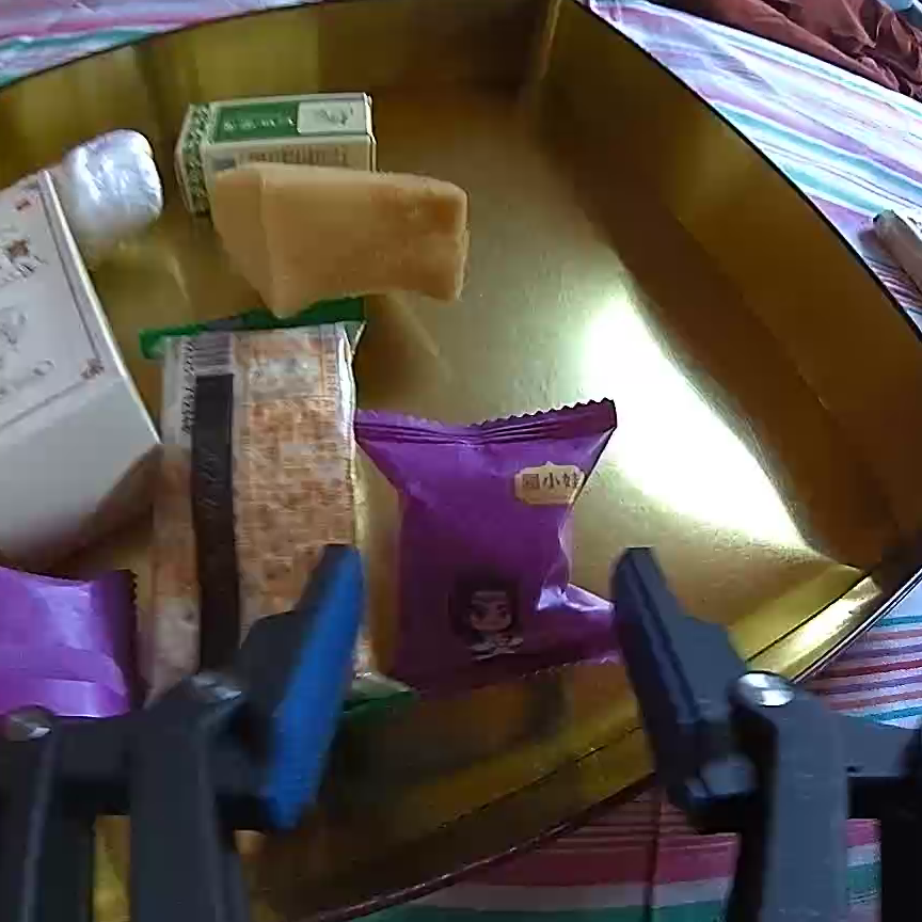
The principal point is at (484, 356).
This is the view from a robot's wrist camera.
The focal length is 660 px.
**Question:** Report x, y, z in centimeters for the yellow sponge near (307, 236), relative to the camera, with axes x right, y forward, z up.
**Answer:** (-4.5, 16.0, 3.9)

**Question:** Identify the purple snack packet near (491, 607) and give its position relative to the camera as x, y, z in centimeters, using the axes x right, y forward, z up.
**Answer:** (0.1, 12.0, -4.2)

